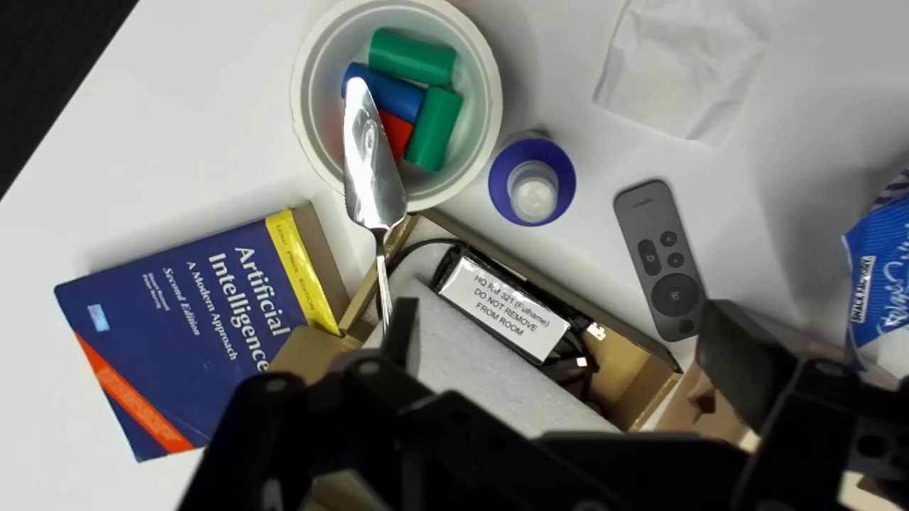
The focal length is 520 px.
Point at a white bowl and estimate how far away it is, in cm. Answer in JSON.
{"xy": [317, 93], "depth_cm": 38.9}
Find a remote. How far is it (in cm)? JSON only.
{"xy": [645, 204], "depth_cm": 42.6}
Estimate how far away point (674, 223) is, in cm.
42.7
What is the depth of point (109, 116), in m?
0.46
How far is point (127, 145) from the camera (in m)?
0.46
